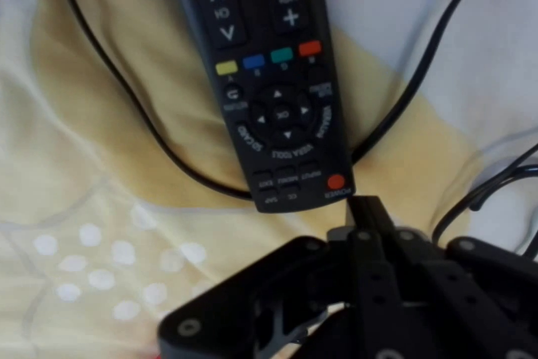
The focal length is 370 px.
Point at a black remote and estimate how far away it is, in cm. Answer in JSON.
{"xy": [262, 38], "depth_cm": 13.3}
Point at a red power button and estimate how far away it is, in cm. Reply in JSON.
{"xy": [337, 180], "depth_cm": 17.0}
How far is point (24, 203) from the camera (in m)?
0.172
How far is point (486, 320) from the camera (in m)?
0.079
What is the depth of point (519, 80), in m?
0.167
